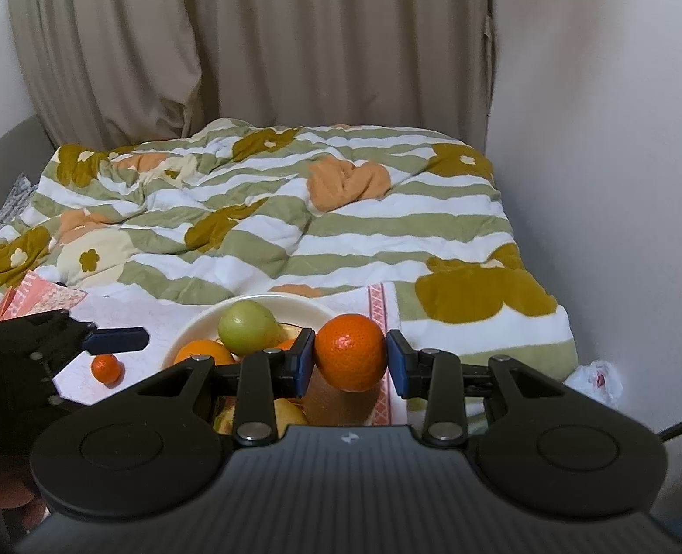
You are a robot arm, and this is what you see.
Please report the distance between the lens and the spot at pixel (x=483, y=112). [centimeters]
Around 104.0 cm.

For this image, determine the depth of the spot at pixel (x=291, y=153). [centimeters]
Around 98.1 cm.

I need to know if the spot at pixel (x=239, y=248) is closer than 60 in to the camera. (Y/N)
Y.

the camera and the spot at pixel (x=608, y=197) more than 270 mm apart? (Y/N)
Y.

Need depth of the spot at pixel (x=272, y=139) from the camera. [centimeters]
Around 108.4 cm.

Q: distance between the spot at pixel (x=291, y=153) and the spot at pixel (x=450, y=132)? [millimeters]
Around 724 mm.

